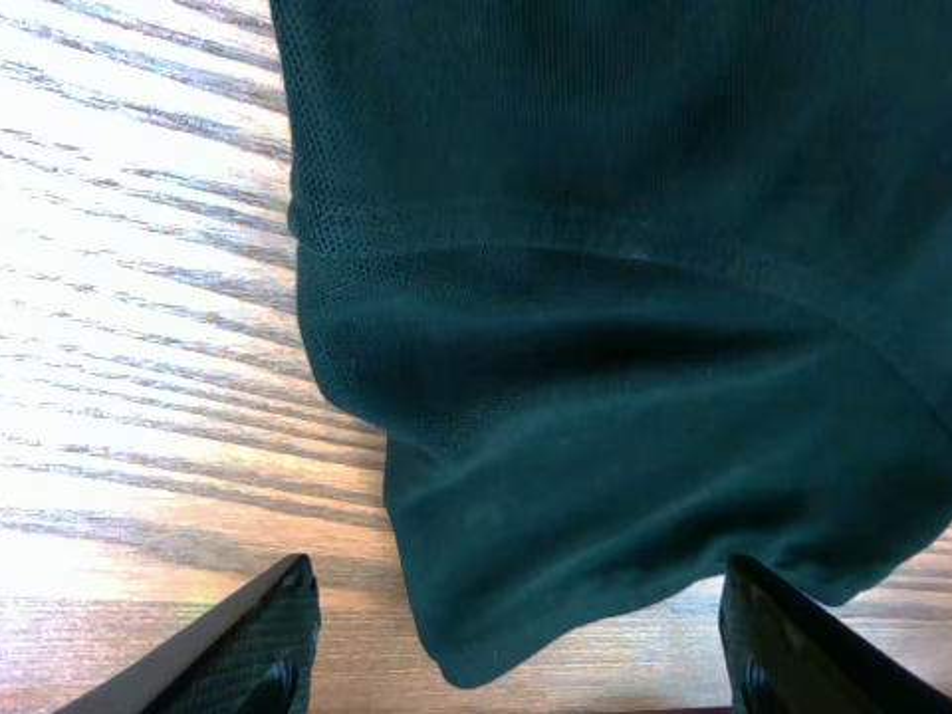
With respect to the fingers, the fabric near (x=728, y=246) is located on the right.
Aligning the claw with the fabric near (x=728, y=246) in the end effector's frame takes 42 mm right and 36 mm up.
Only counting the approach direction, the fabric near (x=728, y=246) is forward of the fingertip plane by 55 mm.
